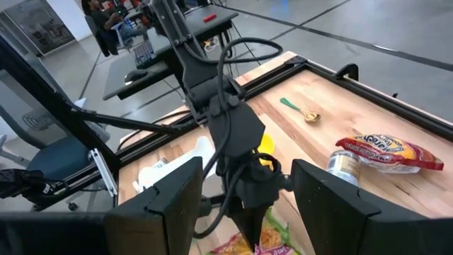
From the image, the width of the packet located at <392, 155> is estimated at 2.7 inches.
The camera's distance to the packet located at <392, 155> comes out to 15.1 inches.
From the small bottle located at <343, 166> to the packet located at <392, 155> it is 3.1 inches.
